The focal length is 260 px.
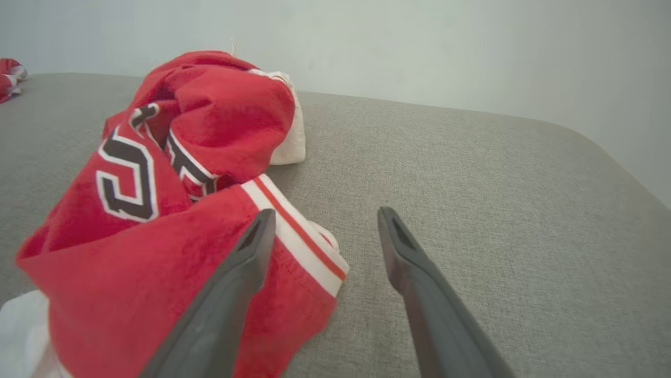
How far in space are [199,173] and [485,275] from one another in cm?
18.3

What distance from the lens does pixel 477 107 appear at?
0.523 metres

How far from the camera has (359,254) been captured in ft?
0.557

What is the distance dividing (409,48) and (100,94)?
507mm

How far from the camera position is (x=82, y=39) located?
56.9 cm

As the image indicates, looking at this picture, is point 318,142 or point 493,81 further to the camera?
point 493,81

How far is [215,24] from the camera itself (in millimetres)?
511

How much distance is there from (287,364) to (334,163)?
0.543 ft

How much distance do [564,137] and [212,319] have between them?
1.536 feet

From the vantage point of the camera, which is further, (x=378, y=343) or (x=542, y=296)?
(x=542, y=296)

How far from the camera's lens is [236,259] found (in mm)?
83

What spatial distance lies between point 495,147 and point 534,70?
1.057 ft

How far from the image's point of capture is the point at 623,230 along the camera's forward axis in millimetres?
205

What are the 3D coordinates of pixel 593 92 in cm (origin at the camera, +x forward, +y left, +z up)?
(46.4, -48.9, 22.4)

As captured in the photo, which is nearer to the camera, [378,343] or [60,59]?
[378,343]

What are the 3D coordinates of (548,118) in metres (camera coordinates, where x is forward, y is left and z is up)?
(0.509, -0.431, 0.185)

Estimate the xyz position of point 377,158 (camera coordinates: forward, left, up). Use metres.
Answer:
(0.247, -0.039, 0.049)

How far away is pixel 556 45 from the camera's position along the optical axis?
1.424 ft

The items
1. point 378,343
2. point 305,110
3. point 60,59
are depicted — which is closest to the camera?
point 378,343

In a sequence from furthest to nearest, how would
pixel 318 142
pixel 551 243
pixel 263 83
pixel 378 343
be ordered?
pixel 318 142
pixel 551 243
pixel 263 83
pixel 378 343

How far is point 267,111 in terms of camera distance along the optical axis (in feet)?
0.518

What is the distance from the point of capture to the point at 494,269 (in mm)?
168

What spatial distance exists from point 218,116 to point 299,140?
3.20 inches
